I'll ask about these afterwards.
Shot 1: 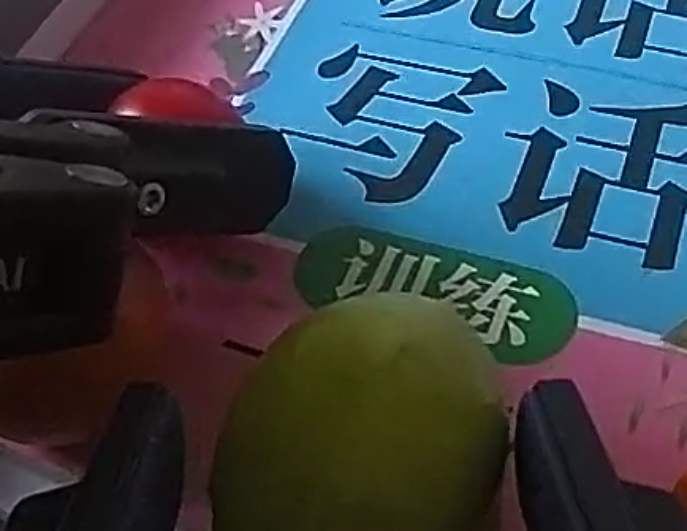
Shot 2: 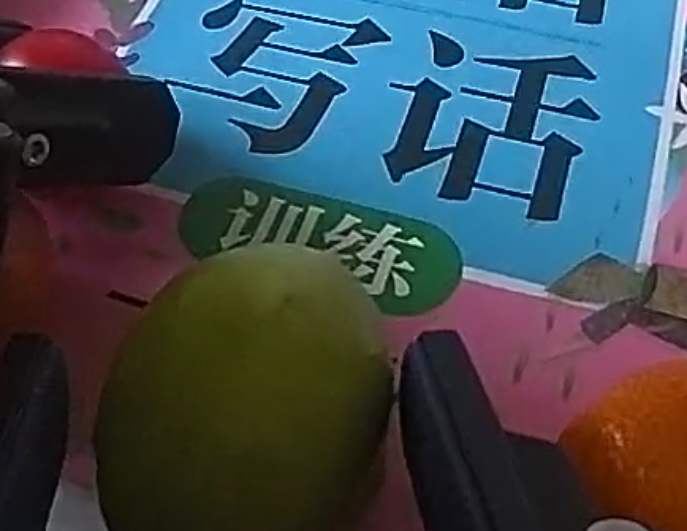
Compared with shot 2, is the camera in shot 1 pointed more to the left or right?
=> left
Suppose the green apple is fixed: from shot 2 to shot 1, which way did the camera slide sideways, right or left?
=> left
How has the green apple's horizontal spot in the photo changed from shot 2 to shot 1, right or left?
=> right
